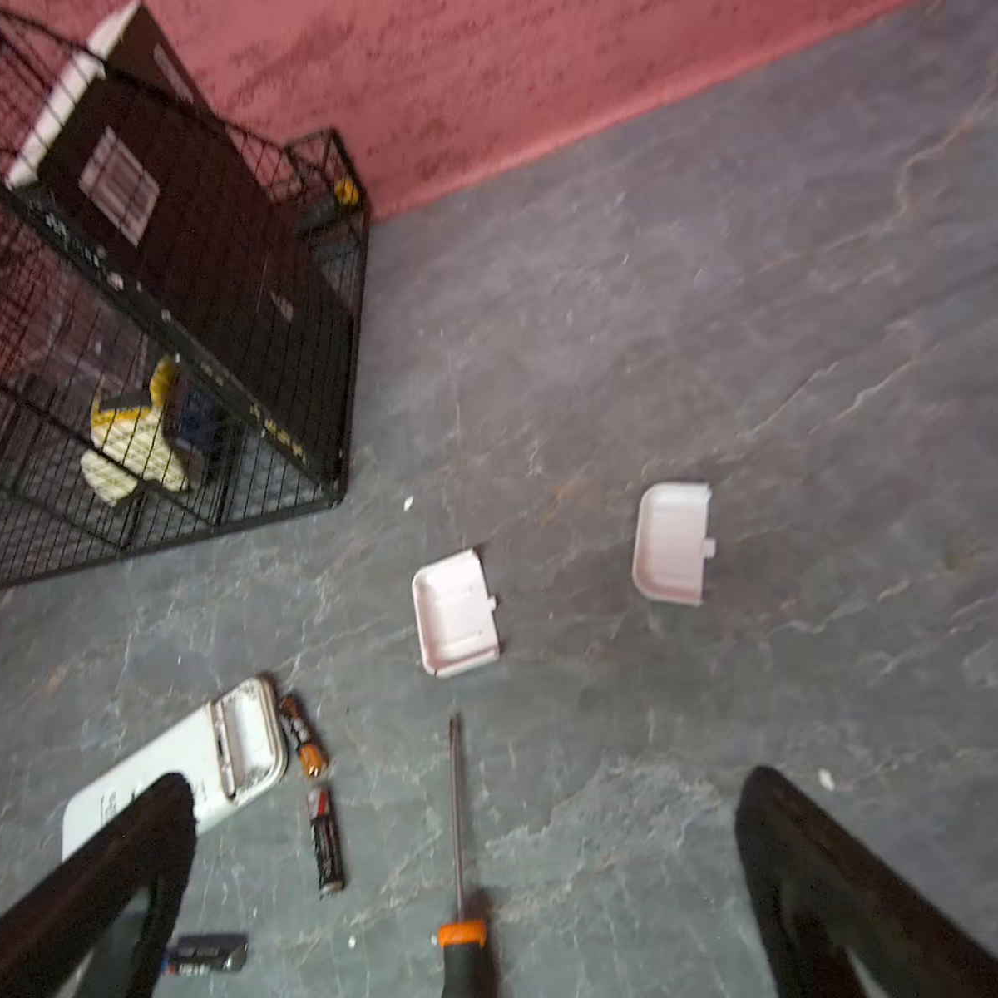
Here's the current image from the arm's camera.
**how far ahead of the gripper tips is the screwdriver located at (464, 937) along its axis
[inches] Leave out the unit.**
2.4

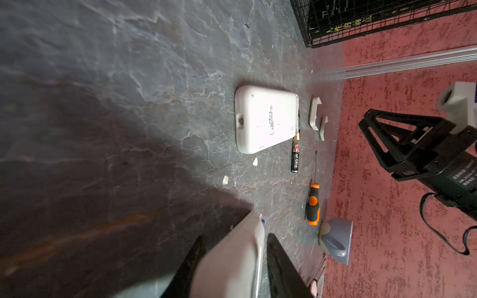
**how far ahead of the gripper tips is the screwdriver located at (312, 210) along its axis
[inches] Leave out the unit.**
7.6

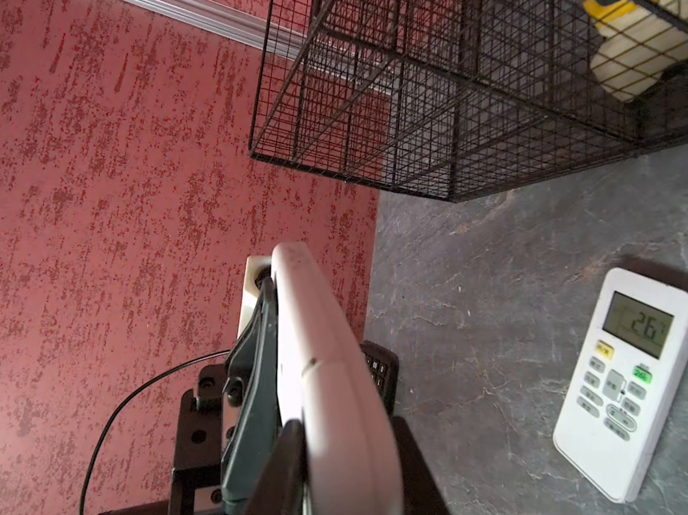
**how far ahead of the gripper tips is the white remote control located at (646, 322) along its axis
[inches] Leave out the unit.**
5.0

